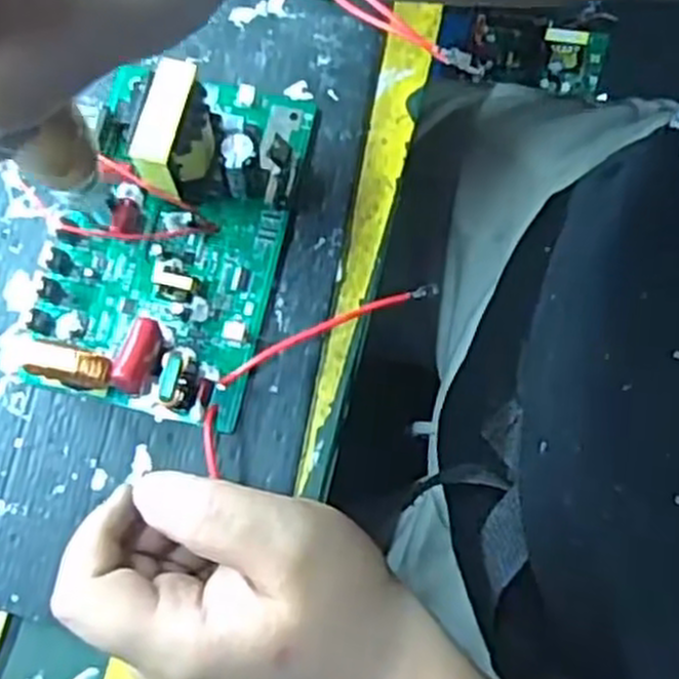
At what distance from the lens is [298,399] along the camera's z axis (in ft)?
1.109

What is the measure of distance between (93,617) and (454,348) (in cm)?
30.9

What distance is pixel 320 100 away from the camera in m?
0.366

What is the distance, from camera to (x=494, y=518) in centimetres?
36.9

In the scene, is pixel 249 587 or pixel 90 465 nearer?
pixel 249 587

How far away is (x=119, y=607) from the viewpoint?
0.235 meters

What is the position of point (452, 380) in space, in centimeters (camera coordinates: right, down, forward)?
(6.6, 2.3, 49.2)

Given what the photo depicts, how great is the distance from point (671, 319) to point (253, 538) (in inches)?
6.56

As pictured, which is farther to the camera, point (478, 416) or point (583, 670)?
point (478, 416)

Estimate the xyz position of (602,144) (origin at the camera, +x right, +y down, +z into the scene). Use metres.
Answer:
(0.155, -0.116, 0.490)

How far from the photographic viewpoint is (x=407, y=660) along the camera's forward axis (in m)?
0.276

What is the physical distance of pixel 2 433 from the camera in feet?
1.084

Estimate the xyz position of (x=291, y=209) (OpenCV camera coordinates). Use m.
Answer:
(-0.021, -0.057, 0.353)

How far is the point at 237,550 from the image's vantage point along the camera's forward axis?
244 millimetres

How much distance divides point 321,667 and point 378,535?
32.6 centimetres

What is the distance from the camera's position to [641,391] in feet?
1.006

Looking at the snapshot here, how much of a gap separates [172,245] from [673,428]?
20.5 centimetres

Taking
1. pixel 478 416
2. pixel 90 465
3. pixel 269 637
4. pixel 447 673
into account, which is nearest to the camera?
pixel 269 637

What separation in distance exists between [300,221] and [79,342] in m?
0.108

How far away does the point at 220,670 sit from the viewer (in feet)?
0.801

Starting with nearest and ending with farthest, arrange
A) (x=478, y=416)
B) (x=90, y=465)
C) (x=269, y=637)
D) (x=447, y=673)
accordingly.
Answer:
(x=269, y=637) → (x=447, y=673) → (x=90, y=465) → (x=478, y=416)

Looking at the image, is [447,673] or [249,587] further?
[447,673]

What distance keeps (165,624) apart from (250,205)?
0.180 m
